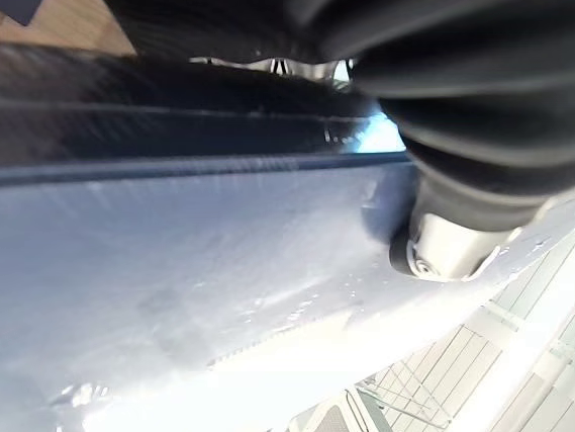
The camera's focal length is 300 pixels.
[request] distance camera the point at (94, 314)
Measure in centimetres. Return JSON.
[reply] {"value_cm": 6.6}
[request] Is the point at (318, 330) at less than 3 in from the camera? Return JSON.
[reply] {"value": false}
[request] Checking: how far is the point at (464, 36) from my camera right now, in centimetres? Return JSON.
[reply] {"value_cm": 5.1}
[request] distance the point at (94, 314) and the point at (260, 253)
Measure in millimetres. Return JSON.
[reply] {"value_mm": 37}
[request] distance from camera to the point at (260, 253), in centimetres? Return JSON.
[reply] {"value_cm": 7.5}
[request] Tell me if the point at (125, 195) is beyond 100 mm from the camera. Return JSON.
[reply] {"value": false}
